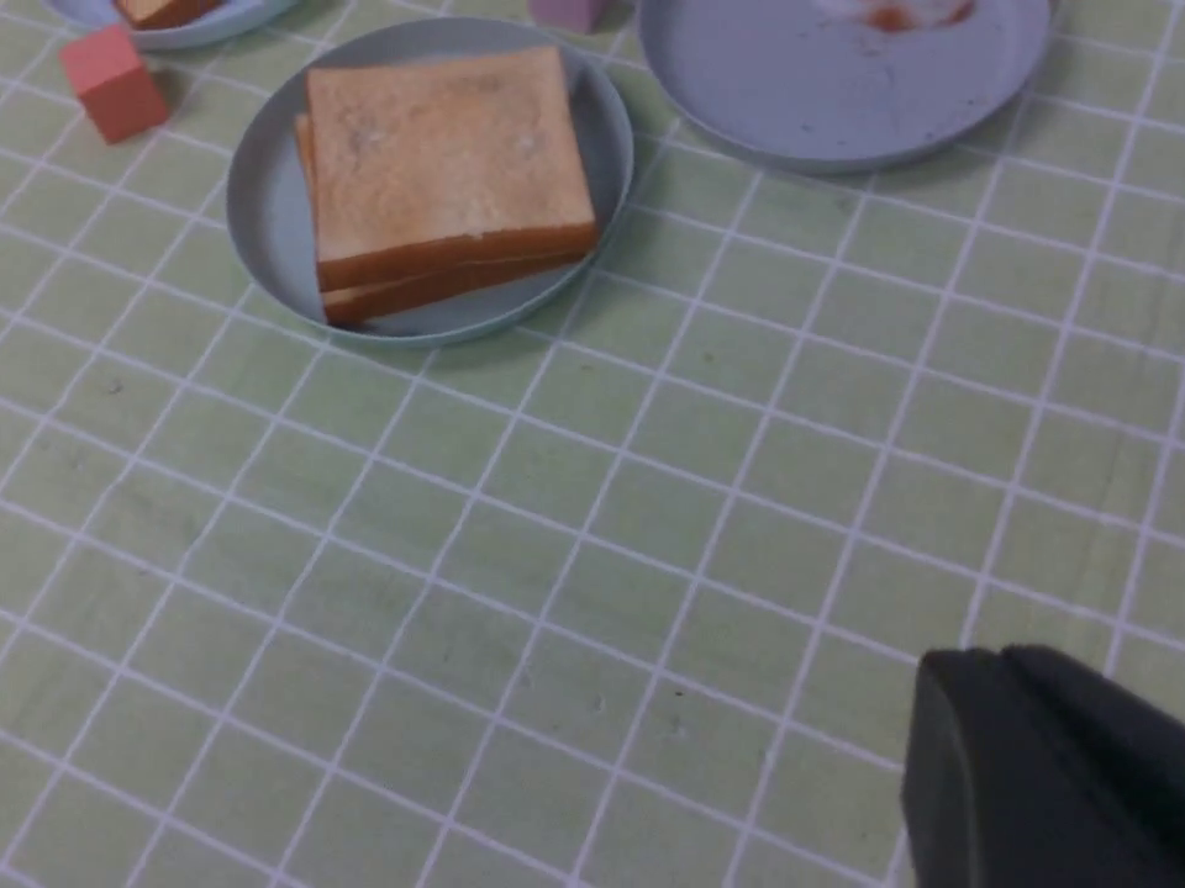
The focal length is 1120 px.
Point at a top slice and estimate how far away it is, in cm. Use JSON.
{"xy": [447, 158], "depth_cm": 47.8}
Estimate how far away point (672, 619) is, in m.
0.42
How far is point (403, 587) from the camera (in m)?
0.44
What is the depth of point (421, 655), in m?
0.42
